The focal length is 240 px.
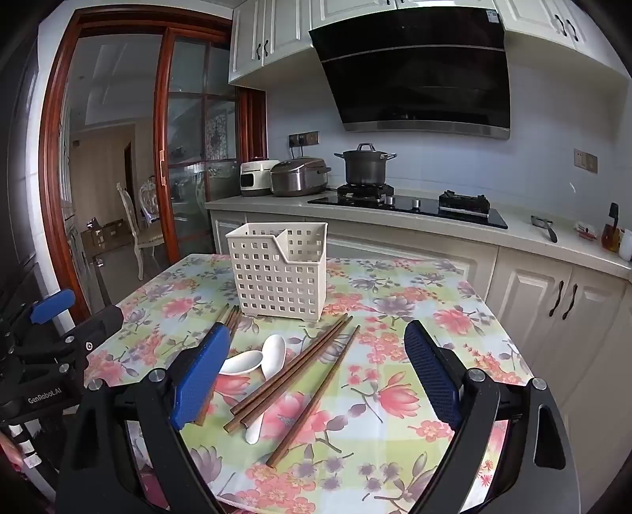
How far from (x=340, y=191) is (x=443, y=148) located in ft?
2.02

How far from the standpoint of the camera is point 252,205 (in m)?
1.15

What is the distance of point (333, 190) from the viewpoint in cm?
142.5

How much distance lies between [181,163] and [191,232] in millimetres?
487

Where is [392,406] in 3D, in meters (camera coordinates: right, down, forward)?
(0.085, 0.166, 0.233)

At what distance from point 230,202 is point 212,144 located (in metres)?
0.60

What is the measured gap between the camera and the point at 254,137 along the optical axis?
66.59 inches

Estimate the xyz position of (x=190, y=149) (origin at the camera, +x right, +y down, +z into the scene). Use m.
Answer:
(-0.856, -0.751, 1.358)

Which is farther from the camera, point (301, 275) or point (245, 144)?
point (245, 144)

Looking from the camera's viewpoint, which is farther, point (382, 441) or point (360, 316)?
point (360, 316)

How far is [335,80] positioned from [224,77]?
0.99 m

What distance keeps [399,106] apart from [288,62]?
0.70 metres

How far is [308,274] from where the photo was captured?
1.189 ft

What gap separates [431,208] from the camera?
850 mm

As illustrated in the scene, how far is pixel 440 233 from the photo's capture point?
67.9 centimetres

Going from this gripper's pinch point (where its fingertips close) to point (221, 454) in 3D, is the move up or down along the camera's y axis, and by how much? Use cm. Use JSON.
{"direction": "down", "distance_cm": 15.9}

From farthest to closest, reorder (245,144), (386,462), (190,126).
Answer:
(245,144) → (190,126) → (386,462)

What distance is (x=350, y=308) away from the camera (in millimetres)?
433

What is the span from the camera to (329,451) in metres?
0.19

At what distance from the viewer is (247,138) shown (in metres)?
1.67

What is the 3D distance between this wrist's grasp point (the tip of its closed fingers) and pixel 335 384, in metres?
0.18

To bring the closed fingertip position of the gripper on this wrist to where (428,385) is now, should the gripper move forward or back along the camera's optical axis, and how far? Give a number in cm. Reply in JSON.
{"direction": "back", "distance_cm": 4.7}

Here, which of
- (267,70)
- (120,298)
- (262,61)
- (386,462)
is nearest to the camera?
(386,462)

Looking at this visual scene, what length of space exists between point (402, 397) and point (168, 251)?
5.090 feet

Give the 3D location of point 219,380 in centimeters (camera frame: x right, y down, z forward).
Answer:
(-12.9, 15.5, 27.3)

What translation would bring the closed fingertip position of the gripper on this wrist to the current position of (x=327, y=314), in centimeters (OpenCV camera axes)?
(1.6, 5.7, 28.8)

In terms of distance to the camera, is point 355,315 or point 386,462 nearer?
point 386,462
